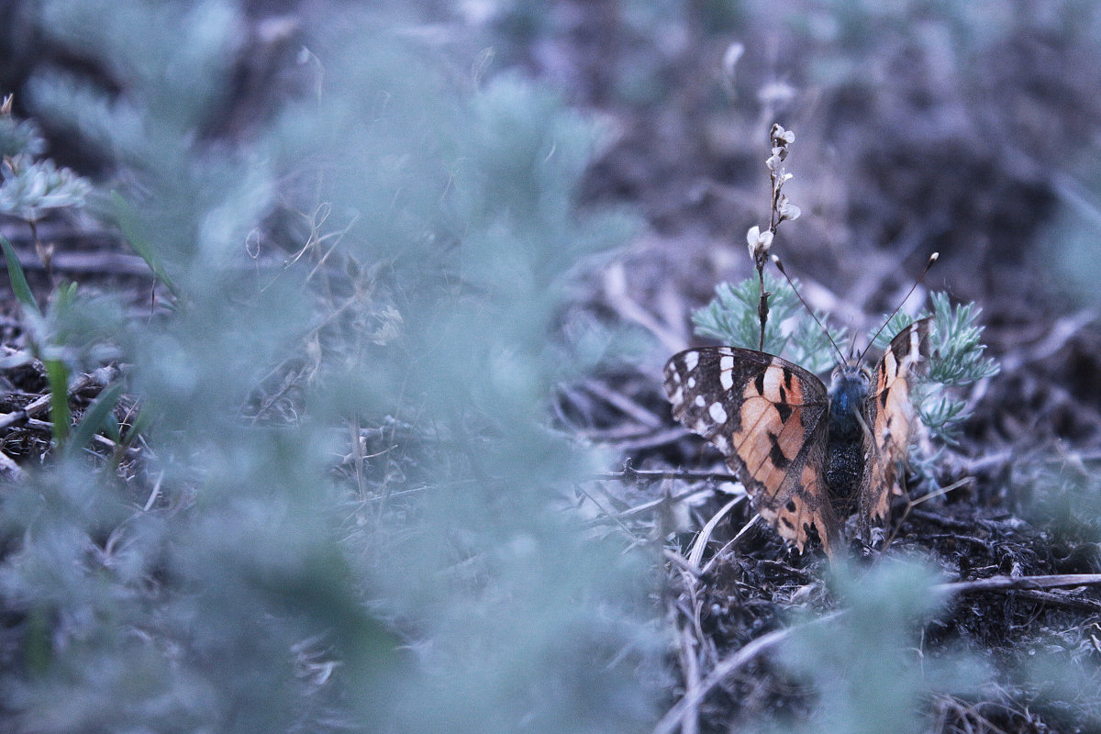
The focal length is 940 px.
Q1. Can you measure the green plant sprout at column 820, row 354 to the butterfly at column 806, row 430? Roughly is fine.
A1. 13 millimeters

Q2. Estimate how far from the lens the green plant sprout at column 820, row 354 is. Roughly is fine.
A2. 158 millimeters

